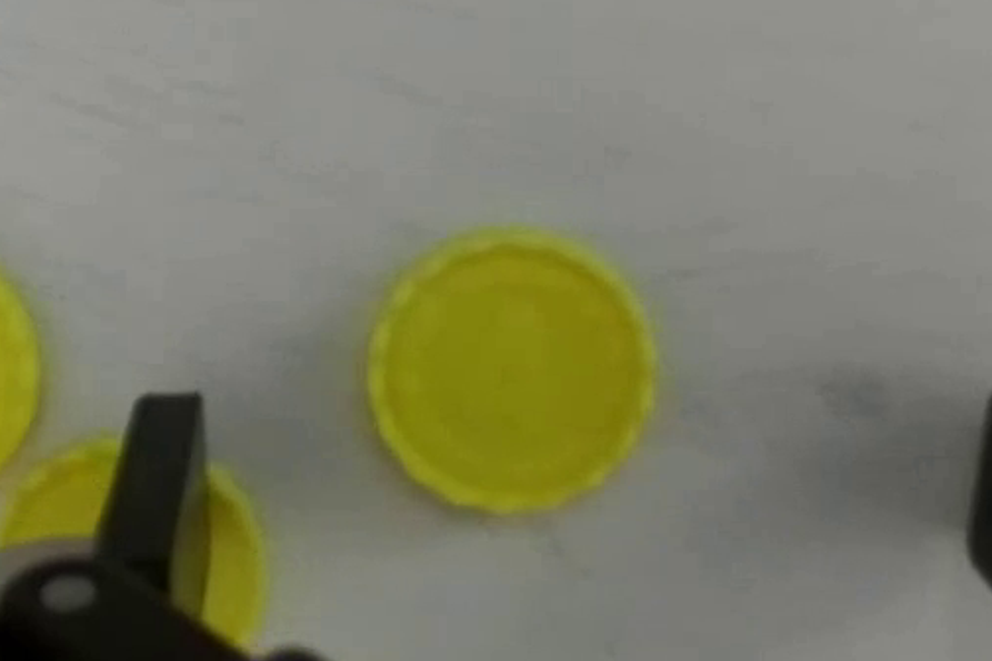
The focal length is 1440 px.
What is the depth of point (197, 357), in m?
0.165
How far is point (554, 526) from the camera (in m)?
0.168
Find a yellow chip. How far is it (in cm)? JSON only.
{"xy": [514, 370], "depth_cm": 16.1}
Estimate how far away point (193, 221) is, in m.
0.162
